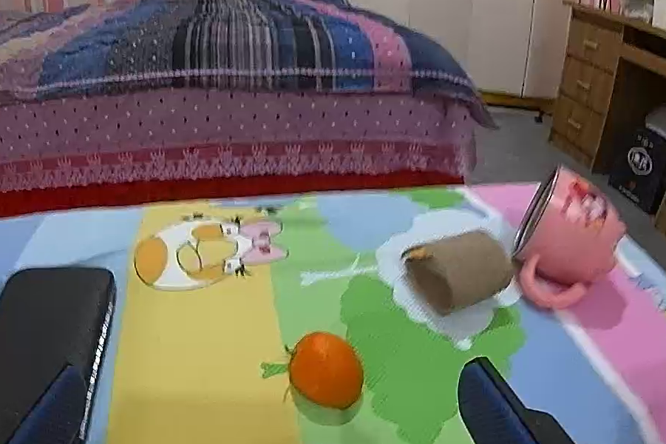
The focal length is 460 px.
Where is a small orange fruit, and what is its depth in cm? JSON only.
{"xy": [324, 365], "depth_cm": 21.7}
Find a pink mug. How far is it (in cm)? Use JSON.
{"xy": [571, 231], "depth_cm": 26.0}
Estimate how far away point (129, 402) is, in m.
0.22
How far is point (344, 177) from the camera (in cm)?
105.1
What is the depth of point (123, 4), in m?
2.04
